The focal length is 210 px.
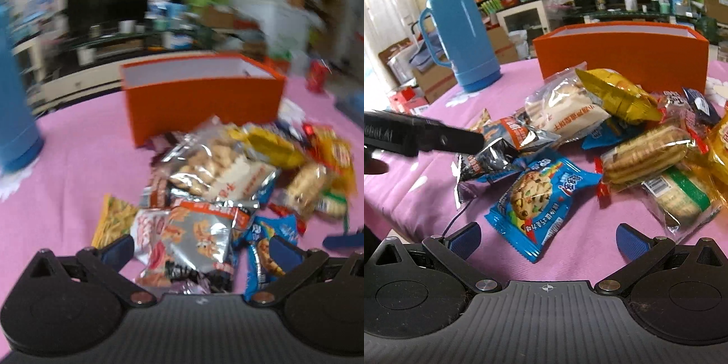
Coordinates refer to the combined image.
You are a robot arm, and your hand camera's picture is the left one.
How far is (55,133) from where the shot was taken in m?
0.396

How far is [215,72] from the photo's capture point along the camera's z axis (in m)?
0.442

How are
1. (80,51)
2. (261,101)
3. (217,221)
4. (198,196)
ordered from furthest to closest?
(80,51)
(261,101)
(198,196)
(217,221)

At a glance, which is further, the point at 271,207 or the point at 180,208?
the point at 271,207

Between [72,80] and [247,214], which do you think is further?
[72,80]

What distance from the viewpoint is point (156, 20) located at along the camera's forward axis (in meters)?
1.286

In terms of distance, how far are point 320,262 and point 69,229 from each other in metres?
0.263

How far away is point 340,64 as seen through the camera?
271.6 cm

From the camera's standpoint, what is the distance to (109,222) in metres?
0.215

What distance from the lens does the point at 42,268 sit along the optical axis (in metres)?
0.076

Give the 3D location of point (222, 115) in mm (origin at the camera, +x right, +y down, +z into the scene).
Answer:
(68, -115, 341)

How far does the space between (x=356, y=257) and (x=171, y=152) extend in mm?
218

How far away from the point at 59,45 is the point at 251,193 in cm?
177.2

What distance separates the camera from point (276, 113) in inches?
14.77

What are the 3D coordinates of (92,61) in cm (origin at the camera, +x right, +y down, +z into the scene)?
(-70.0, -90.1, 128.1)

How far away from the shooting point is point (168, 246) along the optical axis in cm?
16.8

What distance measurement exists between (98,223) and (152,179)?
0.088m

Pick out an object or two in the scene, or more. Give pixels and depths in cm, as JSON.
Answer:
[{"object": "open orange box", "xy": [203, 103], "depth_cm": 31.3}]
